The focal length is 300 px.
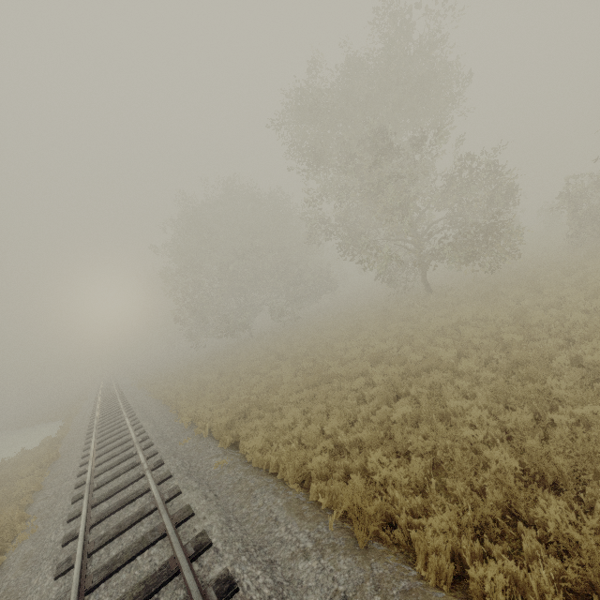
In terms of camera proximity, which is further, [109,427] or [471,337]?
[109,427]

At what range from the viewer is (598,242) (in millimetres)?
18188

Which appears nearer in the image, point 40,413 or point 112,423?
point 112,423

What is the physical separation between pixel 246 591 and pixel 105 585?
2991 millimetres

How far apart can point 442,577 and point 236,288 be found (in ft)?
103

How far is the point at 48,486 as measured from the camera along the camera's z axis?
38.1ft

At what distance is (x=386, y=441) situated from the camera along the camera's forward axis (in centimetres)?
672

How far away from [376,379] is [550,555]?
6.42 metres

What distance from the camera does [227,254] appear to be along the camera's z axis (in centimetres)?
3319

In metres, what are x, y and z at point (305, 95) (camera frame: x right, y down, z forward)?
(0.30, -12.08, 17.69)

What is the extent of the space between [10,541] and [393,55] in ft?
80.3

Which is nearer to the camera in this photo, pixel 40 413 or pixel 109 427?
pixel 109 427

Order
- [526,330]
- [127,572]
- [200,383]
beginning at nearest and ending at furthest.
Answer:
[127,572] < [526,330] < [200,383]

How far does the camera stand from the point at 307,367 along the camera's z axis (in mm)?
15164

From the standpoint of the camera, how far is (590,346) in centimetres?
701

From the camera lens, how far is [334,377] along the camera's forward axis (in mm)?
12047

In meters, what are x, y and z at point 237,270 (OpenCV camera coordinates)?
(-6.60, -3.13, 31.75)

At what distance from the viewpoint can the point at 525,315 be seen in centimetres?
1049

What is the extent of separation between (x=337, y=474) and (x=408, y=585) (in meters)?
2.87

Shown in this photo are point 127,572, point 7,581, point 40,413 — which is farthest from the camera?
point 40,413
